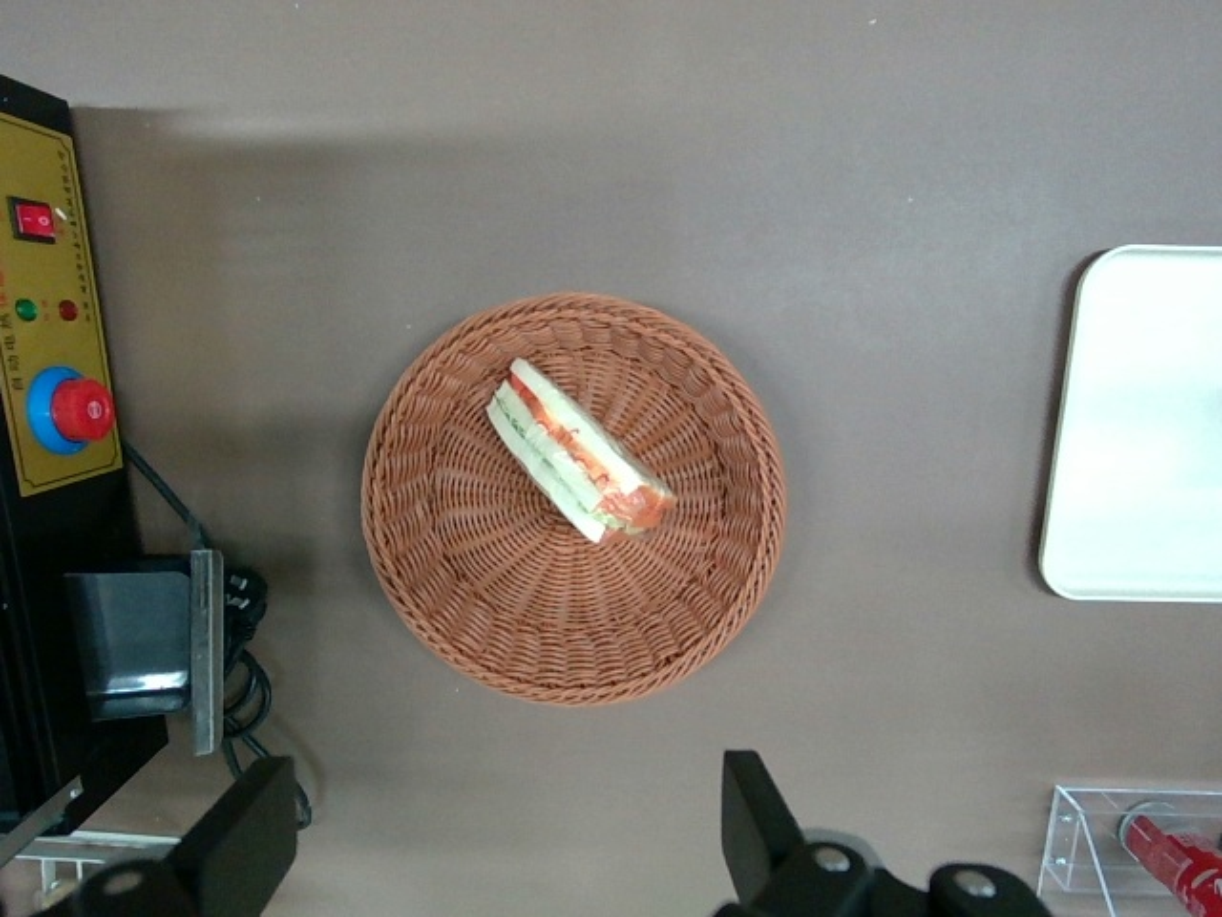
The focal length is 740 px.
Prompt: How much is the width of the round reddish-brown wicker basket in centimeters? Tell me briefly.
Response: About 29.2 centimeters, judging by the image.

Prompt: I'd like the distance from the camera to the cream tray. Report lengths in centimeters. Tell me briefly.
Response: Roughly 55.1 centimeters.

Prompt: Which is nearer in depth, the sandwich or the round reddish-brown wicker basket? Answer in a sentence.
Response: The sandwich is closer to the camera.

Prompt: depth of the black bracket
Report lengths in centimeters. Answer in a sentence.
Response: It's about 52.2 centimeters away.

